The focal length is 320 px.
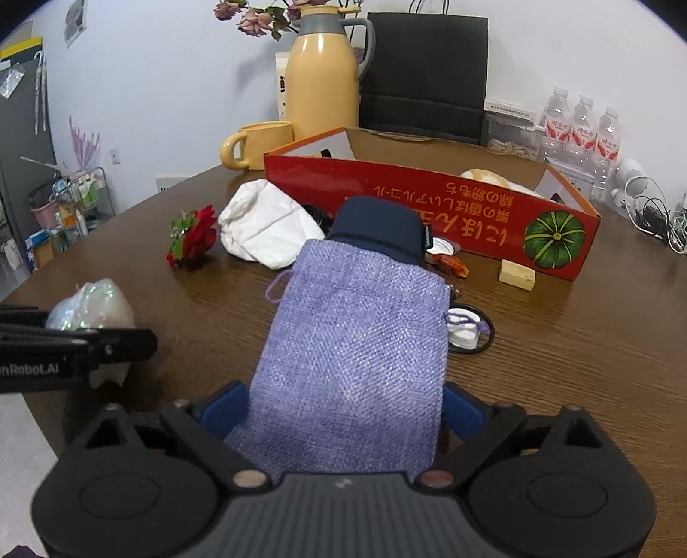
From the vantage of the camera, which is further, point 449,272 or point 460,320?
point 449,272

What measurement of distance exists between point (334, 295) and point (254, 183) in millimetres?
194

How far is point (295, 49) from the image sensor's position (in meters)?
0.43

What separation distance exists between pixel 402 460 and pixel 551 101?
2.440ft

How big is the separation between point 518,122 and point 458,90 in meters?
0.13

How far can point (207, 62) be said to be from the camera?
0.74m

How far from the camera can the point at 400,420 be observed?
0.14m

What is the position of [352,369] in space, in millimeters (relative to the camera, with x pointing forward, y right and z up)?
(151, 4, -28)

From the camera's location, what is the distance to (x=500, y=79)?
50.2cm

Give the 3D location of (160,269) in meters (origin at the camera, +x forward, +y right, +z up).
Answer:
(0.260, -0.172, 0.037)

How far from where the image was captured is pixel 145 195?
1244 millimetres

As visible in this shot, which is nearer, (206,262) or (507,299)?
(507,299)

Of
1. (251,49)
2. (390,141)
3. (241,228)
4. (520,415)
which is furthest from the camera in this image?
(251,49)

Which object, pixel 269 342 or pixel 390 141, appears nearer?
pixel 269 342

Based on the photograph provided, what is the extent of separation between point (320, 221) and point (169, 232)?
0.18m

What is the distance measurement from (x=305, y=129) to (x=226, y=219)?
1.132ft

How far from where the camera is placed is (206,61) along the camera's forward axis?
28.91 inches

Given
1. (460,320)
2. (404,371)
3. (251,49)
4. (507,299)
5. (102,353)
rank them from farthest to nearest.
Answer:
(251,49), (507,299), (460,320), (404,371), (102,353)

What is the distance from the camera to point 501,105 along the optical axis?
42.8 cm

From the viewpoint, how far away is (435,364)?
6.08 inches

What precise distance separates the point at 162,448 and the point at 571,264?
0.32m

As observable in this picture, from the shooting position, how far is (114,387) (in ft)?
0.52

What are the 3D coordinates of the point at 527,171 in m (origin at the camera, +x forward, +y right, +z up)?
(0.390, 0.273, 0.207)
